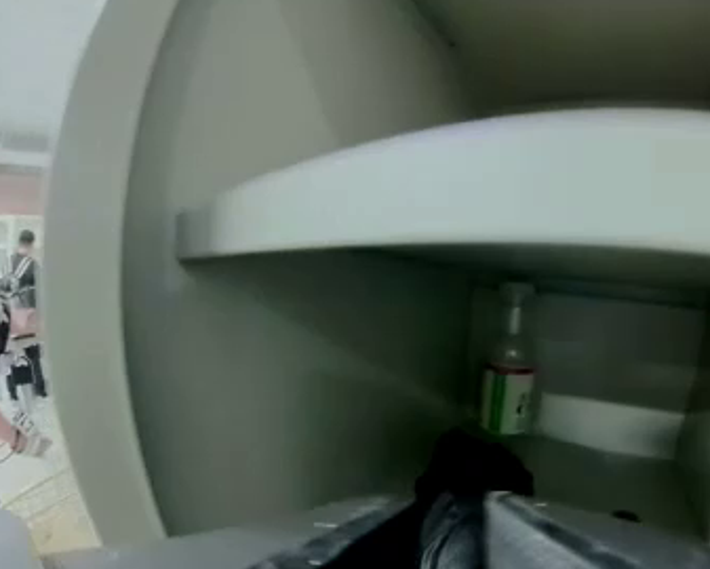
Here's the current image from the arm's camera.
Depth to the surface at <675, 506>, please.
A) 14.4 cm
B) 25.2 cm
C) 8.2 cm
A) 14.4 cm
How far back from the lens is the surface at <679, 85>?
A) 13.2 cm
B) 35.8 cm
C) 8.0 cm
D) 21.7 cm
D) 21.7 cm
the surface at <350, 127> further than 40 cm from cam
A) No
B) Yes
A) No
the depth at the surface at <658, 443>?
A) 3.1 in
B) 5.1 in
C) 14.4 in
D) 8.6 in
D) 8.6 in
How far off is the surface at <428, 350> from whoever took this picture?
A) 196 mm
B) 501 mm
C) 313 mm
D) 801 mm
C) 313 mm
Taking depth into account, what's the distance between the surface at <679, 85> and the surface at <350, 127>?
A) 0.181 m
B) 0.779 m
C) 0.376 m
C) 0.376 m
